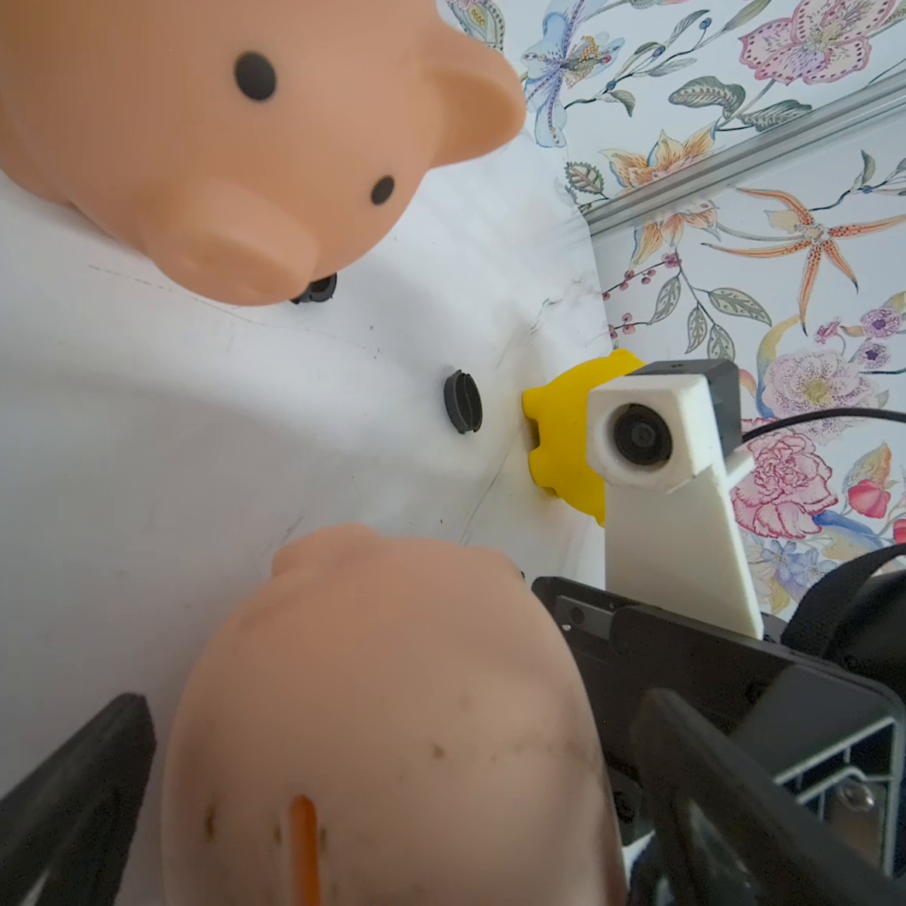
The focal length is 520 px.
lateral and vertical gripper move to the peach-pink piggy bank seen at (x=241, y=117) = 3cm to the left; 9cm up
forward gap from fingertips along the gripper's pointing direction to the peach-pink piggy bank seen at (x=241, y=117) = 5cm
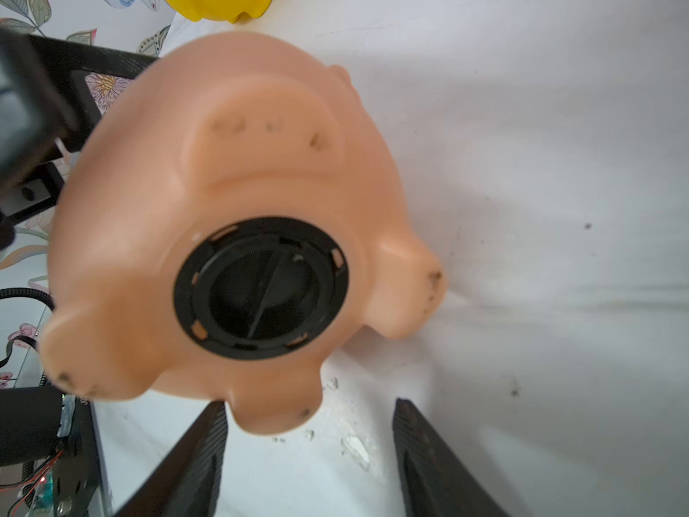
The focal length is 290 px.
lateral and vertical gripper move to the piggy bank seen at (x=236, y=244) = 2cm to the left; 6cm up
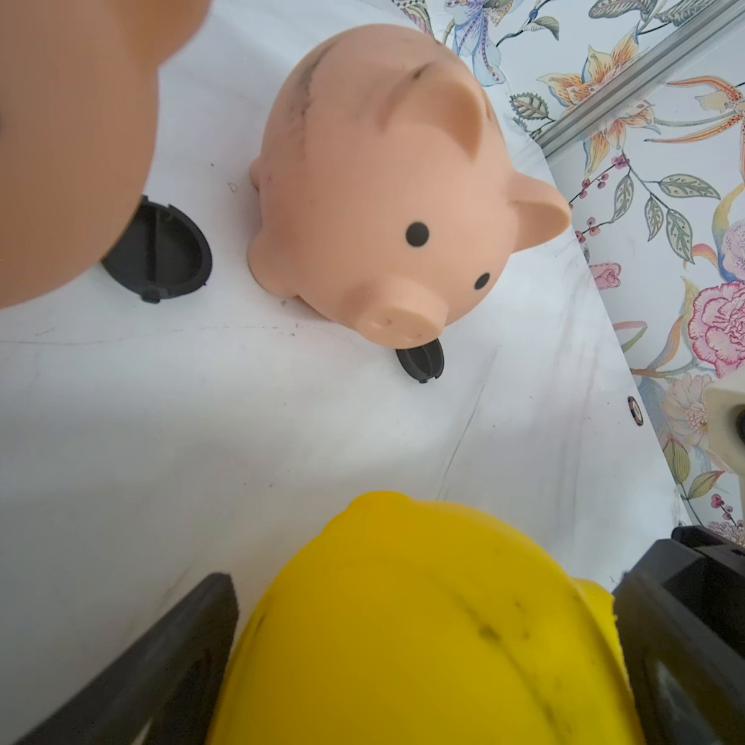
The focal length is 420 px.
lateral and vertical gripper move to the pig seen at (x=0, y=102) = 6cm to the left; 9cm up
